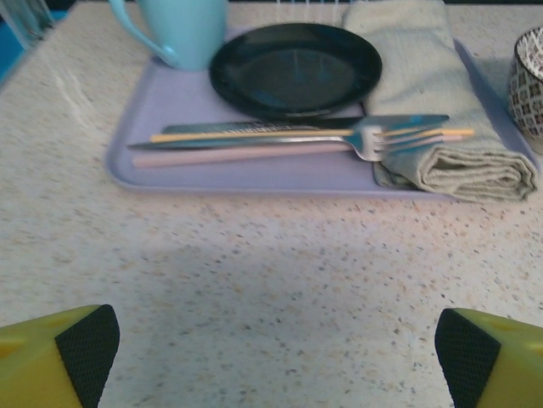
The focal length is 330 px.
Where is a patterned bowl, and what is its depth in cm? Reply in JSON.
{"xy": [528, 85], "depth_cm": 22.0}
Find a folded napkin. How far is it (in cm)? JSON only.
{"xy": [424, 85], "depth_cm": 27.4}
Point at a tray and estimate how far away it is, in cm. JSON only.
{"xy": [170, 102], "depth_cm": 28.5}
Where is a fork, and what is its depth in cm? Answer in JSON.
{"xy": [373, 140], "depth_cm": 22.8}
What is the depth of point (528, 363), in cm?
6.2
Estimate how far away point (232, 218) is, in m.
0.220
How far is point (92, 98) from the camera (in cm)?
30.1
